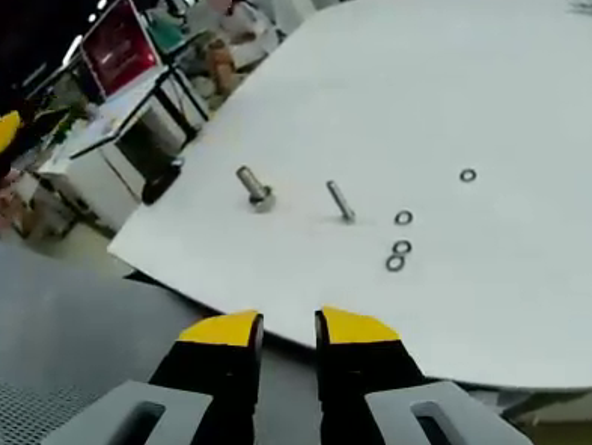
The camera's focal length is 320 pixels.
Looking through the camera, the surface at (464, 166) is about 327 mm away.
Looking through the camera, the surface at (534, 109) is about 313 mm away.
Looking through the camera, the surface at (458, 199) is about 306 mm away.
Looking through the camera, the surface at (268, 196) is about 452 mm away.
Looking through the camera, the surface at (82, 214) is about 3275 mm away.
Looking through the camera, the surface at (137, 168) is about 2156 mm away.
